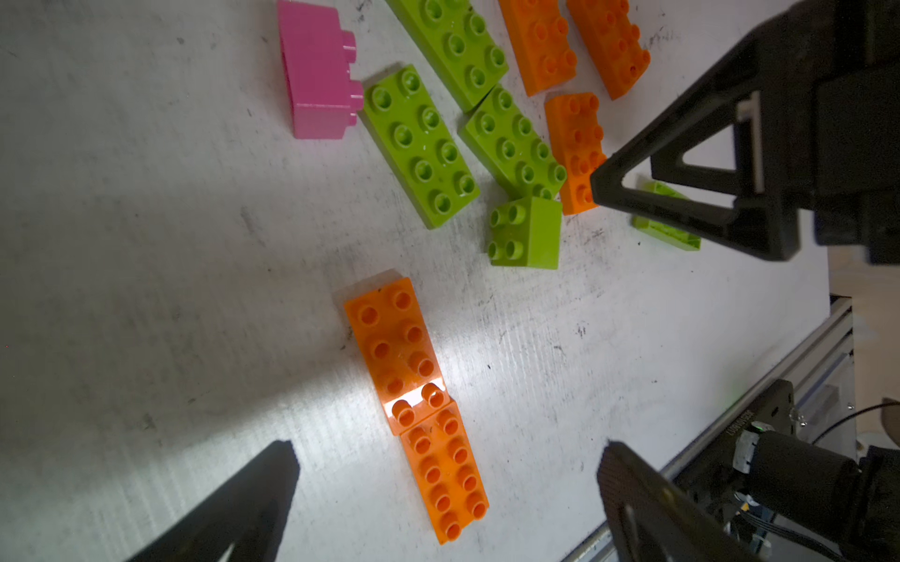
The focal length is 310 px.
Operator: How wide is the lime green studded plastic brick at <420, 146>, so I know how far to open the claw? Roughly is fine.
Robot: Somewhere near 3cm.
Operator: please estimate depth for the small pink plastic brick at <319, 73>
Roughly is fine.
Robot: I'd say 11cm.
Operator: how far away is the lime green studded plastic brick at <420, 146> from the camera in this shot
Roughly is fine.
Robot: Close to 14cm.
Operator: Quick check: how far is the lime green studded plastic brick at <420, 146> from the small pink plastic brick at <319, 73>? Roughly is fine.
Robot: Close to 5cm.
